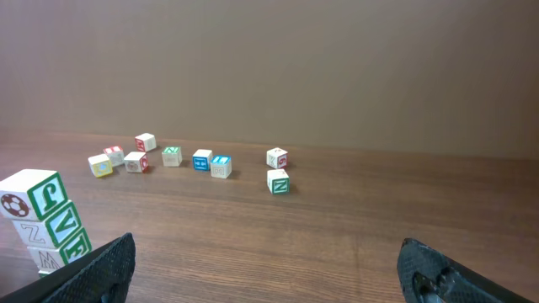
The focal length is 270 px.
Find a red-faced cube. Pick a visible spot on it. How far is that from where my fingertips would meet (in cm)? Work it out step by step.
Where the fingertips would meet: pixel (266, 251), depth ≈ 9.5 cm
Red-faced cube: pixel (136, 160), depth ≈ 50.3 cm
Ahead = object depth - fingertip depth = 50.3 - 9.5 = 40.8 cm
Right of the fingertips ≈ -24.2 cm
Down from the fingertips ≈ -1.7 cm
Straight-line distance = sqrt(ahead^2 + right^2 + down^2) = sqrt(40.8^2 + (-24.2)^2 + (-1.7)^2) = 47.5 cm
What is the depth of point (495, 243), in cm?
35.5
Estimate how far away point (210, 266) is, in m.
0.320
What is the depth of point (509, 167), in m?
0.547
